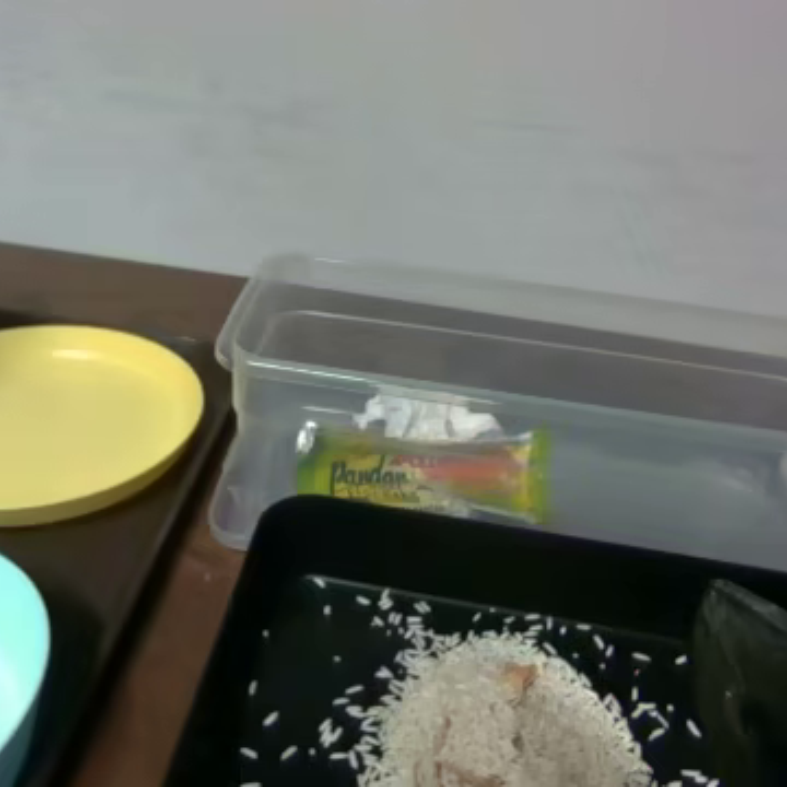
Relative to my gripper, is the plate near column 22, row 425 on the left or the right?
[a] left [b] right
a
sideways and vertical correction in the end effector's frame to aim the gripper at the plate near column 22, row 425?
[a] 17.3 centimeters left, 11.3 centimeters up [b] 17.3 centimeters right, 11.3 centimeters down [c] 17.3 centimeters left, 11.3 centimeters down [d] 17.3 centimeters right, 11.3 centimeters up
c
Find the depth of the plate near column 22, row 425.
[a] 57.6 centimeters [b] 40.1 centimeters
b
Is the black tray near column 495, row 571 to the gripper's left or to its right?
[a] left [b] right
b
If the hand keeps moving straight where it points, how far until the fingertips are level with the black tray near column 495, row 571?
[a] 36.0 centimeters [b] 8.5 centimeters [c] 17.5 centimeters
c
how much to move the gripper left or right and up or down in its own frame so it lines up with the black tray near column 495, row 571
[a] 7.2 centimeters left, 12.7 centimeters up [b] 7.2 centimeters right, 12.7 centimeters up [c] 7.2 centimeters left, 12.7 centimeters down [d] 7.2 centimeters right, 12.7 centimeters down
d
